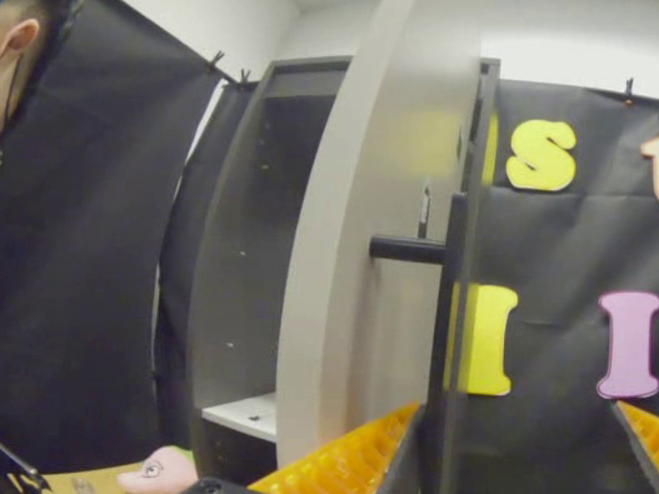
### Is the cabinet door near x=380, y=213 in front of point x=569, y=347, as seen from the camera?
yes

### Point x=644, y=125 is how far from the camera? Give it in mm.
That's 761 mm.

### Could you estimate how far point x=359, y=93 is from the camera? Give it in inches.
Roughly 5.4 in from the viewpoint.

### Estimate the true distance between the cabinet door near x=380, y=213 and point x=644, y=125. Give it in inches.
The distance is about 40.5 in.

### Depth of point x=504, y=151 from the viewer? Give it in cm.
Around 90.7 cm.

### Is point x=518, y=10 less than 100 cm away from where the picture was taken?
no

